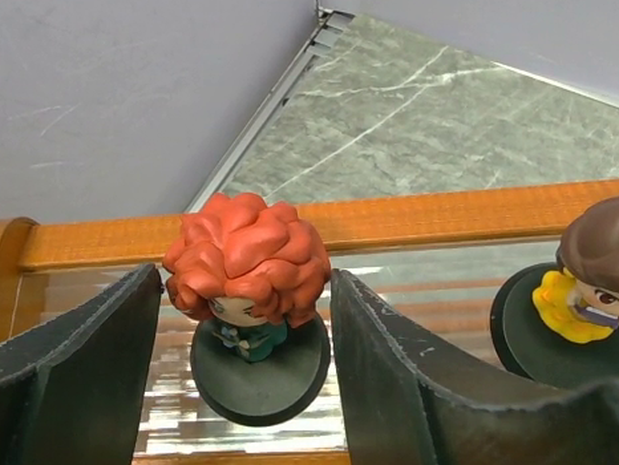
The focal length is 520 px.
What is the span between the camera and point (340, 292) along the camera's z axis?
13.3 cm

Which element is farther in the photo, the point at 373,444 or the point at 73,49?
the point at 73,49

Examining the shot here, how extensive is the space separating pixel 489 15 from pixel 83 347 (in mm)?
567

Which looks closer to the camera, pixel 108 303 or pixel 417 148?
pixel 108 303

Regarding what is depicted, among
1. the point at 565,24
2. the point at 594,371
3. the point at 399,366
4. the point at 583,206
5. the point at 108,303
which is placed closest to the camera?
the point at 399,366

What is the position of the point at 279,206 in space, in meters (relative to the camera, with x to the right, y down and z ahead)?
(-0.008, -0.007, 0.144)

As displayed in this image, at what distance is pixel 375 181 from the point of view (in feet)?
1.736

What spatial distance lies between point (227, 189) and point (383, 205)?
0.361 metres

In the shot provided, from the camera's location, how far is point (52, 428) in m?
0.074

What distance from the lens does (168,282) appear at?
14.3 centimetres

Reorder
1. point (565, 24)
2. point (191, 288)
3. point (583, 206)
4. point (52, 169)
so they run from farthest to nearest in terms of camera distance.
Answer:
point (565, 24) > point (52, 169) > point (583, 206) > point (191, 288)

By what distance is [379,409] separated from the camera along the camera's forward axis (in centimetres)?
8.8

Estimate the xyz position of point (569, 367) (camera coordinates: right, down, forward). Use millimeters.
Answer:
(78, 41, 165)

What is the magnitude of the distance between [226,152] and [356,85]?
16.3cm

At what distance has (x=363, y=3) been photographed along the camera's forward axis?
60.7 cm

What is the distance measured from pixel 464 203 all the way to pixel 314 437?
0.096 meters

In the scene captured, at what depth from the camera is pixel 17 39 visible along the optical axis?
0.954 ft

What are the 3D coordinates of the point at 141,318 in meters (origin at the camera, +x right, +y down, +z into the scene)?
(-0.041, 0.021, 0.125)

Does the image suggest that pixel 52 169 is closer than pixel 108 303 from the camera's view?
No

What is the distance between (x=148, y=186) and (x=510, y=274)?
37.9cm

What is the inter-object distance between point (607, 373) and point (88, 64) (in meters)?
0.346

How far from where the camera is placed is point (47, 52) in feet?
1.028

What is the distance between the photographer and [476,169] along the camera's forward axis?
1.734 feet
